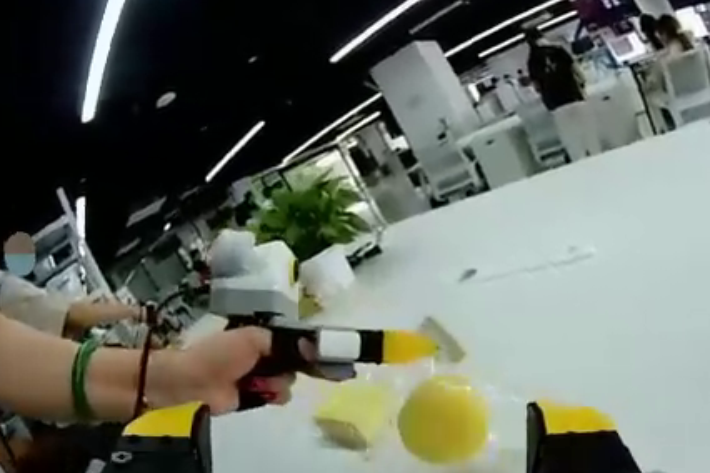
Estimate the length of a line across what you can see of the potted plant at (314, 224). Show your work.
Actual size ≈ 26.9 cm
Edges: (280, 189), (346, 257)
Size in the image = √((346 − 280)² + (257 − 189)²) = 95 px
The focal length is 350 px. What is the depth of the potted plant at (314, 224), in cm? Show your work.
Distance = focal length × actual size ÷ size in the image = 350 × 26.9 ÷ 95 = 99.1 cm
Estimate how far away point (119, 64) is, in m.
2.088
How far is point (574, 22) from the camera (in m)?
4.334
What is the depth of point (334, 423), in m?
0.397
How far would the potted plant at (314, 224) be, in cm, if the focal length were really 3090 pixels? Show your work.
Distance = focal length × actual size ÷ size in the image = 3090 × 26.9 ÷ 95 = 875.0 cm
